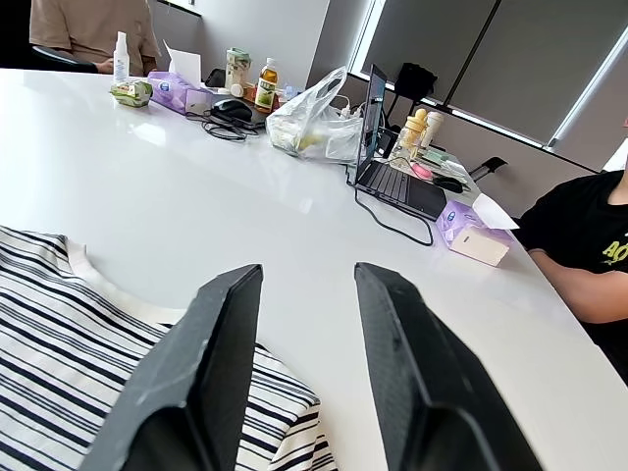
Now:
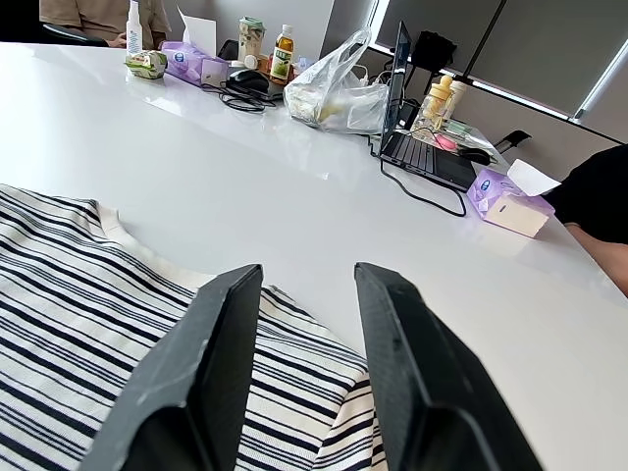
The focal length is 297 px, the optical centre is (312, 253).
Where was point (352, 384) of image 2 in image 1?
[294, 419]
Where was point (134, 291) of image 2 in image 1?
[94, 327]
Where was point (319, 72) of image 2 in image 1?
[298, 105]
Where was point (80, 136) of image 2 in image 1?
[58, 167]
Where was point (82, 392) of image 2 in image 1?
[35, 427]
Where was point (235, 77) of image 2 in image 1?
[220, 106]
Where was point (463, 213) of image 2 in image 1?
[430, 242]
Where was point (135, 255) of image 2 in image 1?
[98, 291]
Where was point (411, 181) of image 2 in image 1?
[383, 210]
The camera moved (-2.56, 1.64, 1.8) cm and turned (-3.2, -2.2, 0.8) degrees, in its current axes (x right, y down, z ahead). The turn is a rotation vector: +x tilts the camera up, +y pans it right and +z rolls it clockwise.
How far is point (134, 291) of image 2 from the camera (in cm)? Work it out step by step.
In image 1: (94, 327)
Lens distortion: small
With the camera's turn undone = (94, 327) rotated by (3.2, 2.2, -0.8) degrees = (114, 311)
Shift in x = 114 − 134 = -20 px
Pixels from centre = 114 − 312 = -198 px
Depth = (focal length × move right − pixels from centre × move ahead) / shift = (297 × (-2.56) − (-198) × 1.8) / (-20) = (-760.32 − (-356.4)) / (-20) = -403.92 / (-20) = 20.2 cm
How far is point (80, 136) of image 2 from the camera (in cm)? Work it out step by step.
In image 1: (58, 167)
Lens distortion: small
With the camera's turn undone = (58, 167) rotated by (3.2, 2.2, -0.8) degrees = (72, 155)
Shift in y = 155 − 136 = 19 px
Pixels from centre = 155 − 253 = -98 px
Depth = (focal length × move down − pixels from centre × move ahead) / shift = (297 × 1.64 − (-98) × 1.8) / 19 = (487.08 − (-176.4)) / 19 = 663.48 / 19 = 34.9 cm
